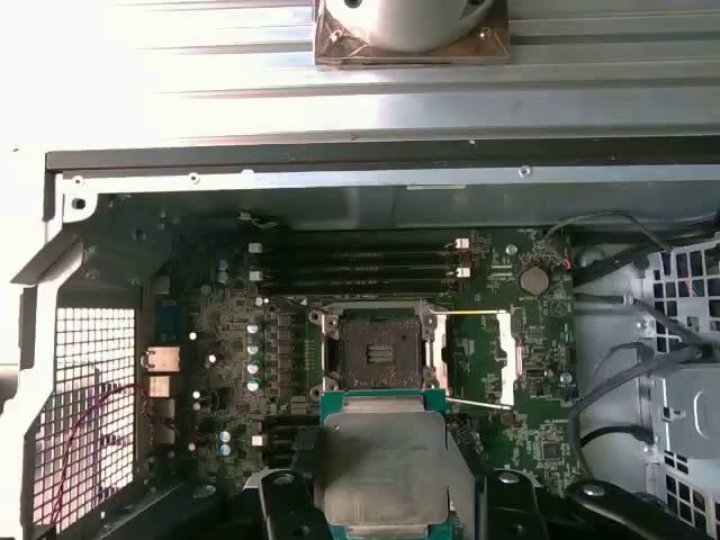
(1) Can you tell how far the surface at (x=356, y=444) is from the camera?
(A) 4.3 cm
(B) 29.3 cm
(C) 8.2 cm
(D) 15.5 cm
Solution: D
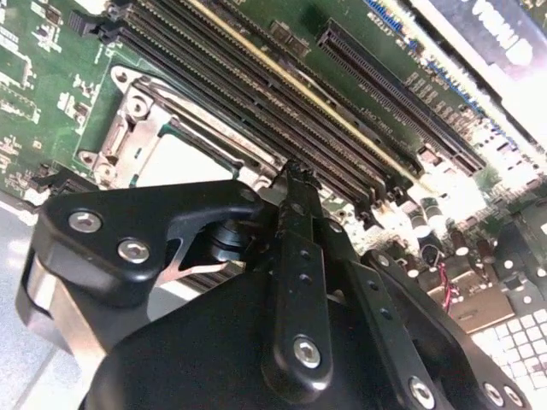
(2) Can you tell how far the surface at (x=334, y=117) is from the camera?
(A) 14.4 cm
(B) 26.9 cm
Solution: A
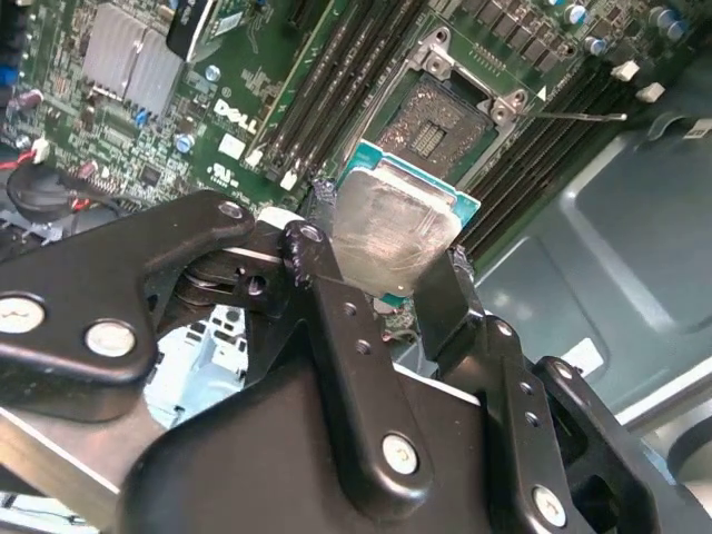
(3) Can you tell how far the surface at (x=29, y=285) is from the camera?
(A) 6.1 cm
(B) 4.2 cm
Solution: A
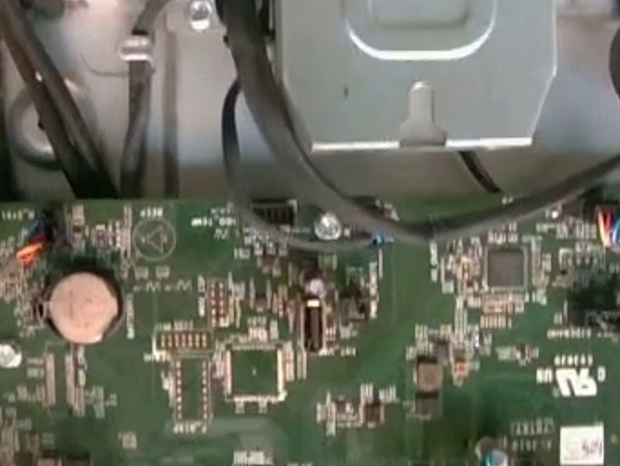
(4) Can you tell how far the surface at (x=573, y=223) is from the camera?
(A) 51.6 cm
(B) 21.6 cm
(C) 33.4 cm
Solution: B
